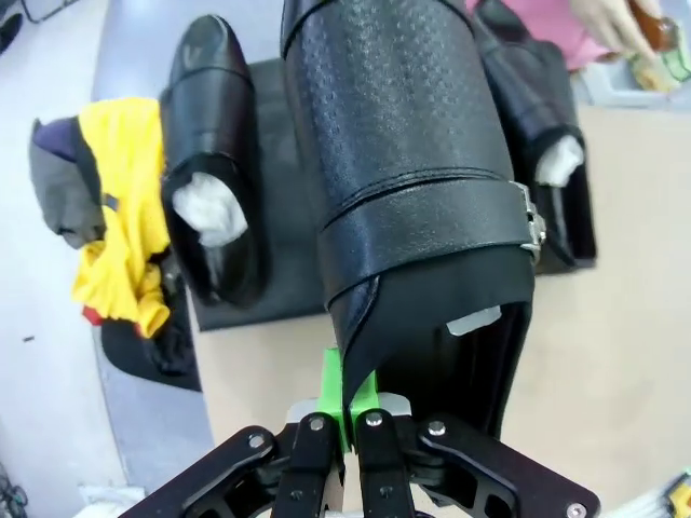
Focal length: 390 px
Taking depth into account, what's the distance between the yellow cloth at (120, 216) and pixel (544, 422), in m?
0.810 m
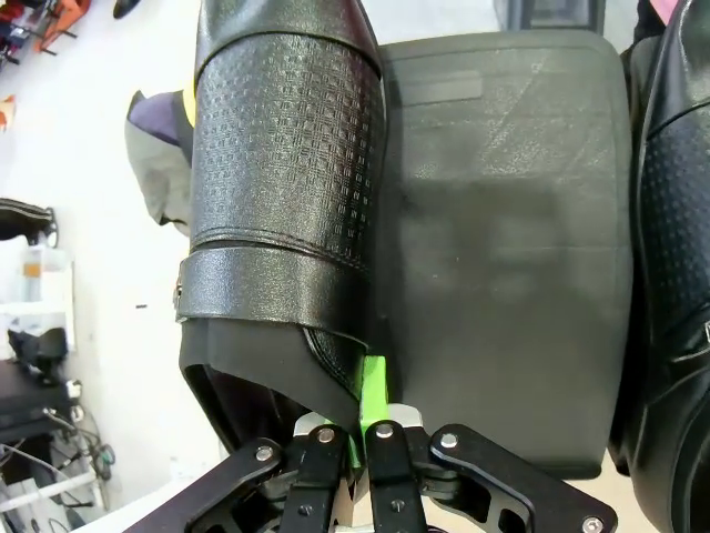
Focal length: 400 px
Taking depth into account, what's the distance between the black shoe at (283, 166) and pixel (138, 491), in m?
2.395 m
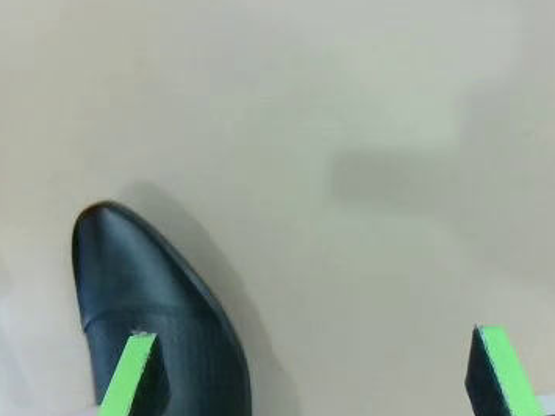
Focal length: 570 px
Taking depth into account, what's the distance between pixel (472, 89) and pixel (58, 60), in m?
0.279 m
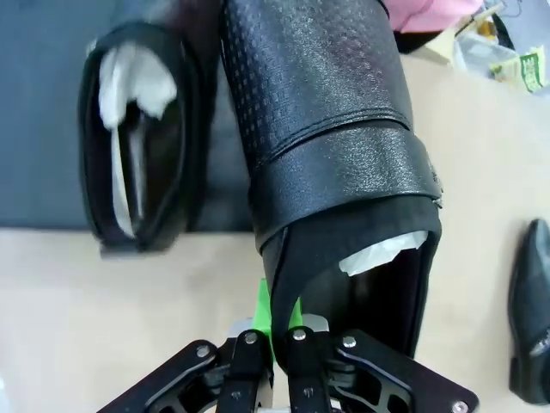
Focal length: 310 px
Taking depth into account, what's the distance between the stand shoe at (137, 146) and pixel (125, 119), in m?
0.021 m
